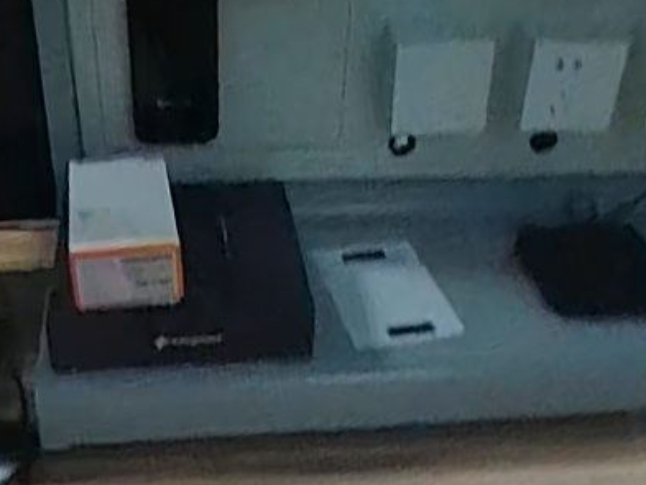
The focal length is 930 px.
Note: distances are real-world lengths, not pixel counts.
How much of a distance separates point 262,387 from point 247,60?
29.1 centimetres

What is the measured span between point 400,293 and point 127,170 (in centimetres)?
25.2

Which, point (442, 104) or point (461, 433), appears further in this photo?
point (442, 104)

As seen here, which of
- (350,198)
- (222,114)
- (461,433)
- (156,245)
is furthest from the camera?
(350,198)

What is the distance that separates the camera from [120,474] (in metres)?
0.700

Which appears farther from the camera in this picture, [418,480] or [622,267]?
[622,267]

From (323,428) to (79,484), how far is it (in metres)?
0.192

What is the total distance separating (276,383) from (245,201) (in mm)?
205

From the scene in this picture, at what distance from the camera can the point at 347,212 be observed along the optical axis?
36.11 inches

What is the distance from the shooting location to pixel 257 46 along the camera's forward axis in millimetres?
810

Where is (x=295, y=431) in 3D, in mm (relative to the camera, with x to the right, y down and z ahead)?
(-22, 151, 738)

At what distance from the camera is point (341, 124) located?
34.22 inches

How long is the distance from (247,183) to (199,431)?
0.816 feet

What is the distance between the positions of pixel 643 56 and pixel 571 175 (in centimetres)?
14.1

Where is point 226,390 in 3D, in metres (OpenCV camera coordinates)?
(-0.075, 0.114, 0.712)

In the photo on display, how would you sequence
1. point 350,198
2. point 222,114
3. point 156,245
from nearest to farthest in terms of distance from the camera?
point 156,245 → point 222,114 → point 350,198

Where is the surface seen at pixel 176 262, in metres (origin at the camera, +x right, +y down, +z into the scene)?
(-0.108, 0.015, 0.680)

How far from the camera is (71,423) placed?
72.0cm

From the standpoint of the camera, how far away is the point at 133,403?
2.314 feet

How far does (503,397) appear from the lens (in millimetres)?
760

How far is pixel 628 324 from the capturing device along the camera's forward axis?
2.536ft

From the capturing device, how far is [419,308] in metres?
0.774
